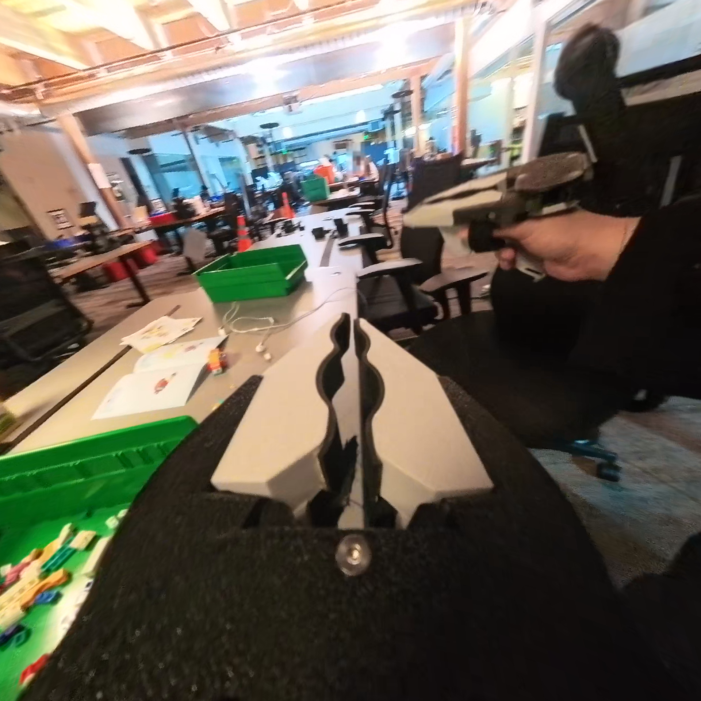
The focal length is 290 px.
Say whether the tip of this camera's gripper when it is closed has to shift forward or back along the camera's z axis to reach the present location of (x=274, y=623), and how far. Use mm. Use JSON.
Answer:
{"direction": "back", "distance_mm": 110}

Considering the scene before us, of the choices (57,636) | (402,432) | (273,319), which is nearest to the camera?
(402,432)

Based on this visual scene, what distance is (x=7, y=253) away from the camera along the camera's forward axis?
66.84 inches

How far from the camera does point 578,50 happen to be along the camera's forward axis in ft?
0.614

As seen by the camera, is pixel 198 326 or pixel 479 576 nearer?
pixel 479 576

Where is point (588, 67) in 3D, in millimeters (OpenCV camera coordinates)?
(154, -183, 190)

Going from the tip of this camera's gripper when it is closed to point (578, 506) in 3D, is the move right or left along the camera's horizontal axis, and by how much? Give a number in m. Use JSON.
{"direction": "right", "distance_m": 0.736}

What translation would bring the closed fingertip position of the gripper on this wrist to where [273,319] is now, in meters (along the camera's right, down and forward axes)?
(-0.195, -0.063, 0.594)

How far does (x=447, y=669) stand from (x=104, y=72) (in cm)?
795.8

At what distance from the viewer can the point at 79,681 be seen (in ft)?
0.126

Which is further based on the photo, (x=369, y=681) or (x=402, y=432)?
(x=402, y=432)

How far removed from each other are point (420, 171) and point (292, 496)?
1.544 meters

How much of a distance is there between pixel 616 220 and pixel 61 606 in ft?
1.929

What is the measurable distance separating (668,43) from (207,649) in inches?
217.84

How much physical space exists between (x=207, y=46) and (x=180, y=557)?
737.1 centimetres

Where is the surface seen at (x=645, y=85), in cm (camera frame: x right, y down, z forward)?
(68.1, -61.1, 67.9)

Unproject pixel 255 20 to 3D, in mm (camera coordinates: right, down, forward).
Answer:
(-1521, -5276, 4704)

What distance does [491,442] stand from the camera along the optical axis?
7.4 centimetres

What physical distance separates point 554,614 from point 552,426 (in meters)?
0.685

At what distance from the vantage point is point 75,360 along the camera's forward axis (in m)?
0.745

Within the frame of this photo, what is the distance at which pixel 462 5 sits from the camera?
171.79 inches

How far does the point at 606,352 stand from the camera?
258 mm

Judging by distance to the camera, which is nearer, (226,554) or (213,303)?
(226,554)

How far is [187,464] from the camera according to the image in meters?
0.068

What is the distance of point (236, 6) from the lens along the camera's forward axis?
4.590 meters

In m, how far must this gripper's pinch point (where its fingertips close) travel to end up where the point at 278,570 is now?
0.117

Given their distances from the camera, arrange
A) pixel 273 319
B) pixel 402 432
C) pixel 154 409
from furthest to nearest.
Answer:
pixel 273 319
pixel 154 409
pixel 402 432
